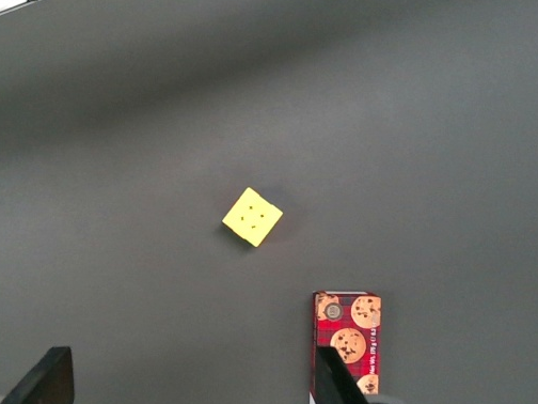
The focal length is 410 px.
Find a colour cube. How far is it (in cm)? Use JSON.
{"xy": [254, 217], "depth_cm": 53.6}
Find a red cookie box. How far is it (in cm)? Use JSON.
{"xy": [346, 346], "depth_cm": 55.1}
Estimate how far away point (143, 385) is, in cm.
59.1
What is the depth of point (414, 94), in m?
0.59
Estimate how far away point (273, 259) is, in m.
0.59
